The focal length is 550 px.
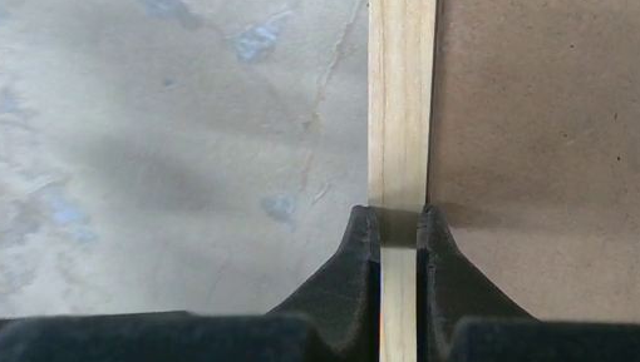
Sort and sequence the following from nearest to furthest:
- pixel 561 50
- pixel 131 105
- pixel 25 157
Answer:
pixel 561 50 → pixel 131 105 → pixel 25 157

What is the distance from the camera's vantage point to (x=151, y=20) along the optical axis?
0.207 meters

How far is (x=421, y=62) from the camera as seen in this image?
0.420 feet

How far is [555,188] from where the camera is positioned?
0.607 feet

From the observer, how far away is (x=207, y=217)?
0.806 ft

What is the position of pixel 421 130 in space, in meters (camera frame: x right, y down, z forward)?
(0.026, -0.013, 0.136)

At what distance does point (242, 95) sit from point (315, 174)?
0.041 metres

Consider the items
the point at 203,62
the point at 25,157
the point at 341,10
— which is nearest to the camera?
the point at 341,10

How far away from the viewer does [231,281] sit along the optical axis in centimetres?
26.1

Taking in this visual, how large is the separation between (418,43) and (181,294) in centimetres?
19.4

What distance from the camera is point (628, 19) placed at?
0.149 meters

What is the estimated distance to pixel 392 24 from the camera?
0.416 feet

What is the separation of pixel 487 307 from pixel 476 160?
0.117 m

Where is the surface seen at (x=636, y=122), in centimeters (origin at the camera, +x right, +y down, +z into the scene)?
(10.3, -1.9, 16.4)

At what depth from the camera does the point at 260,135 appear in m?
0.216

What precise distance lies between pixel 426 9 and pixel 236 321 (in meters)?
0.105

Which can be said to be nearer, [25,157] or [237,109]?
[237,109]

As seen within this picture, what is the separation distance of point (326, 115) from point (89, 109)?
0.331 ft

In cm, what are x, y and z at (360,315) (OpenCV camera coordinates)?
(0.6, 1.9, 7.9)

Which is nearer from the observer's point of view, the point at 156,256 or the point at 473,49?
the point at 473,49

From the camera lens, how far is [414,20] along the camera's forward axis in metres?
0.125

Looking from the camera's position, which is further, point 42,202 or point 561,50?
point 42,202
